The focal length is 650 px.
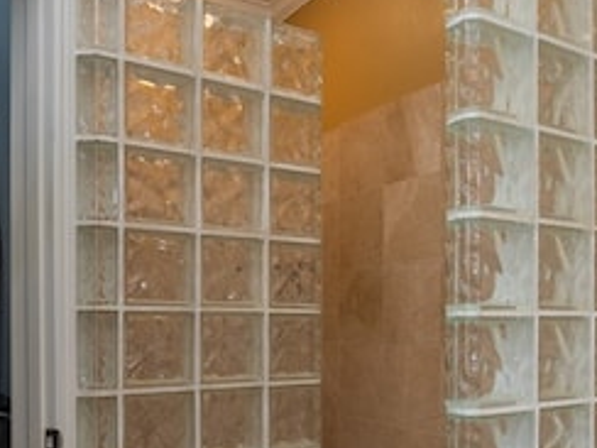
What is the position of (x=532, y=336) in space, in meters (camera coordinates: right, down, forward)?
(0.49, 0.24, 1.34)

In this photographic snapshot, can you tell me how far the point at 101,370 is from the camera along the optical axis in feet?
5.14

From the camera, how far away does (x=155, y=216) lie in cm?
171

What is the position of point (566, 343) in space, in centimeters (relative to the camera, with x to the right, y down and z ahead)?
(60, 28, 143)

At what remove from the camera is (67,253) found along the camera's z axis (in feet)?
5.21

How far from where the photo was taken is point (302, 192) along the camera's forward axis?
77.9 inches

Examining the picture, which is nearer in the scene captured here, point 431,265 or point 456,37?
point 456,37

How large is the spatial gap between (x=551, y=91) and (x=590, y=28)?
0.21 metres

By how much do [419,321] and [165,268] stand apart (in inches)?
39.9

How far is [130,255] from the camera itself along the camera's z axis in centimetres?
165

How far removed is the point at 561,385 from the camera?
1398 millimetres

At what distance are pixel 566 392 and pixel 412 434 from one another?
98cm

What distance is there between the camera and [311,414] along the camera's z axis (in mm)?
1884

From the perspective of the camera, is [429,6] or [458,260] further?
[429,6]

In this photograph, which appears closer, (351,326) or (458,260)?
(458,260)

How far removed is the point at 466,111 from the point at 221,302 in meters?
0.82

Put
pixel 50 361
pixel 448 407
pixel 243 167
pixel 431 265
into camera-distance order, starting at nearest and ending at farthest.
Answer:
pixel 448 407
pixel 50 361
pixel 243 167
pixel 431 265

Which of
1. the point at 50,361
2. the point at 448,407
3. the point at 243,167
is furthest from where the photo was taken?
the point at 243,167

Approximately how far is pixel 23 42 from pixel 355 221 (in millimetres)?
1405

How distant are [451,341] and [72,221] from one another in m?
0.95

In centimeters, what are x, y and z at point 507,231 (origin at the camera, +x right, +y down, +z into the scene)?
(43, 2, 135)

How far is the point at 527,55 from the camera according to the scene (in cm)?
144

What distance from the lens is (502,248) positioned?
133cm
